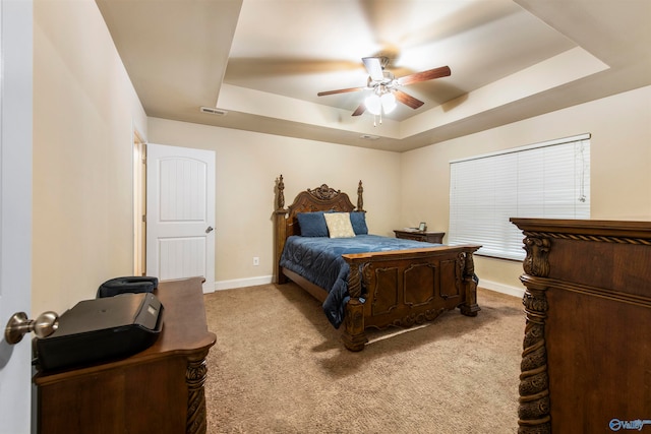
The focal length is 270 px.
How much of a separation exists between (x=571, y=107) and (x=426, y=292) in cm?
263

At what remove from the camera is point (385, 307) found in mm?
2340

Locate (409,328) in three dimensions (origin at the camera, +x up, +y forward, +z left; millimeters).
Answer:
(-1055, 2553, -791)

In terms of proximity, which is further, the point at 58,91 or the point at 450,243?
the point at 450,243

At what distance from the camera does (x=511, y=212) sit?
3.60m

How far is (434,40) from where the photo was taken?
7.71 feet

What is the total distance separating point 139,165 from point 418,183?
4.26 metres

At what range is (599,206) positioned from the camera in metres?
2.81

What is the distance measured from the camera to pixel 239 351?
85.7 inches

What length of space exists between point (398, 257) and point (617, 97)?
2.74m

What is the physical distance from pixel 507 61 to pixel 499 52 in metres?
0.22

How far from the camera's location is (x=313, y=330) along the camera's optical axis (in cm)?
252

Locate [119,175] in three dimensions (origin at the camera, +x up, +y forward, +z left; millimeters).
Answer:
(306, 1984, 1509)

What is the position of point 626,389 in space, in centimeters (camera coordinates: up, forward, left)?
(-44, 69, -77)

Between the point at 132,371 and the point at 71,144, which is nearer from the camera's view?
the point at 132,371

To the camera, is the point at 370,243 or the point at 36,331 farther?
the point at 370,243

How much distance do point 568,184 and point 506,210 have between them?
736 millimetres

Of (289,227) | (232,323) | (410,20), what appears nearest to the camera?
(410,20)

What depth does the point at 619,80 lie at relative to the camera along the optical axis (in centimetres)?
242

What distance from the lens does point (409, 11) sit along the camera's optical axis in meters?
2.01

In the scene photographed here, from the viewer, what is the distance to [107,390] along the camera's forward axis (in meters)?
0.80

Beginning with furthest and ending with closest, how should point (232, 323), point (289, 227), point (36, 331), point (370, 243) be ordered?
1. point (289, 227)
2. point (370, 243)
3. point (232, 323)
4. point (36, 331)

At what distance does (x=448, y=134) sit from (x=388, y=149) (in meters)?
1.20
